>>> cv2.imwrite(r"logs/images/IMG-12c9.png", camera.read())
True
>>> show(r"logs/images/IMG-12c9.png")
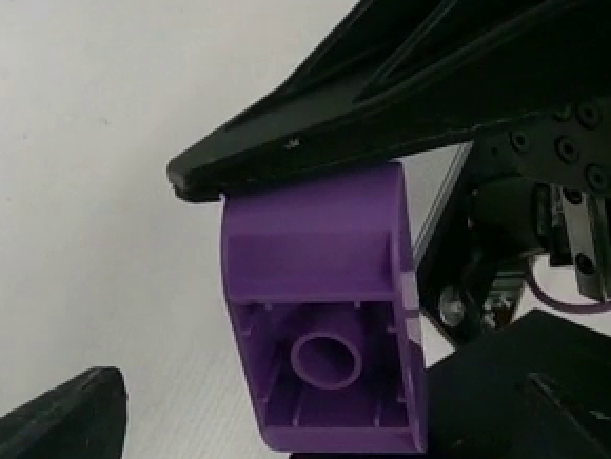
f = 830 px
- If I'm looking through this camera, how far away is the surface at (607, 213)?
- Roughly 7.3 inches.
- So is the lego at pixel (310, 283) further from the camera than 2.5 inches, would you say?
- yes
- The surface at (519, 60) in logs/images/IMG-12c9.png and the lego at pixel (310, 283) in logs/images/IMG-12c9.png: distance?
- About 2.0 inches apart.
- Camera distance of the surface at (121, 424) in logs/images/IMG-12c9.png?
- Close to 5.9 inches.
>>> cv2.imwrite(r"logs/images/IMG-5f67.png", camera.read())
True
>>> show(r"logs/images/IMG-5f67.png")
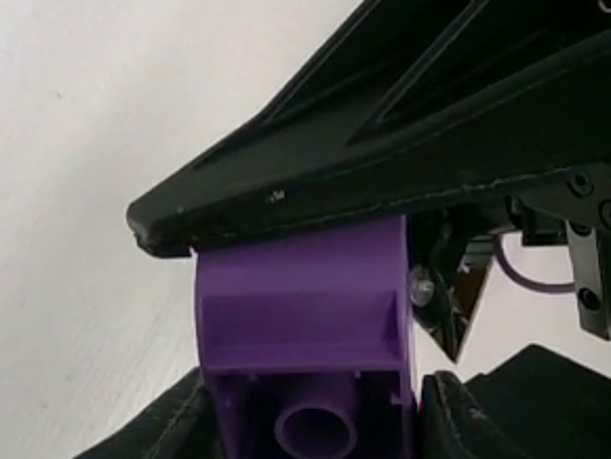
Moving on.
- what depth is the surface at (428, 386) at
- Somewhere near 5.2 inches.
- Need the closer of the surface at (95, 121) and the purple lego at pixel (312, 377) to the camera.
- The purple lego at pixel (312, 377), by the look of it.
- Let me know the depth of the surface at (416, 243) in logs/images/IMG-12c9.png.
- Approximately 22.2 inches.
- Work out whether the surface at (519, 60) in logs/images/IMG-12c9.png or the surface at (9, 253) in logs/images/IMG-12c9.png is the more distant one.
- Looks like the surface at (9, 253) in logs/images/IMG-12c9.png.
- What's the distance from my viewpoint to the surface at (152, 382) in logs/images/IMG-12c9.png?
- 16.4 inches.
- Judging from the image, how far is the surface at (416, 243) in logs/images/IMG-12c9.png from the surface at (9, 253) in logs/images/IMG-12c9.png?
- Around 11.1 inches.
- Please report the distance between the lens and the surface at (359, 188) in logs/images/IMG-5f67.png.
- The camera is 4.8 inches from the surface at (359, 188) in logs/images/IMG-5f67.png.
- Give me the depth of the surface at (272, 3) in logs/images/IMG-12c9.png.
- Roughly 19.5 inches.
